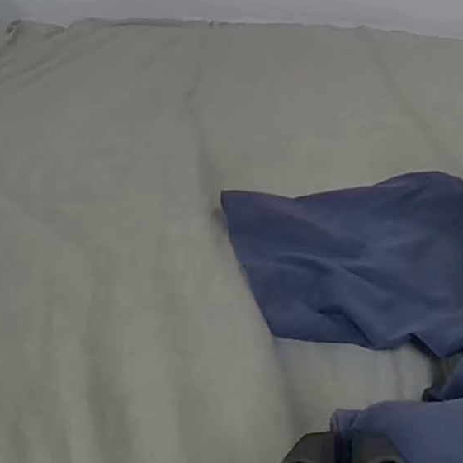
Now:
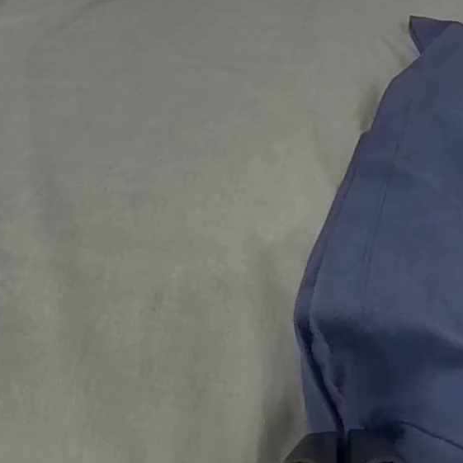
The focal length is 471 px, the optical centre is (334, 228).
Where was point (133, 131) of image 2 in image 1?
out of view
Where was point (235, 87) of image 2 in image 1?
[42, 242]
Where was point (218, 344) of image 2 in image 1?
out of view
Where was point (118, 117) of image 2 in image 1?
out of view
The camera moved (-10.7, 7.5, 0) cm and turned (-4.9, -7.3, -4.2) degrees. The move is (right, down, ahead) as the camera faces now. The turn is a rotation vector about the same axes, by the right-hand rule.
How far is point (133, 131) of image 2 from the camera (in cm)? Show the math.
In image 1: out of view, so can't triangulate
Estimated depth: about 29.8 cm
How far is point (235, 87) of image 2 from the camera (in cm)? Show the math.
In image 1: (42, 242)
Lens distortion: too large to triangulate
Estimated depth: about 34.4 cm
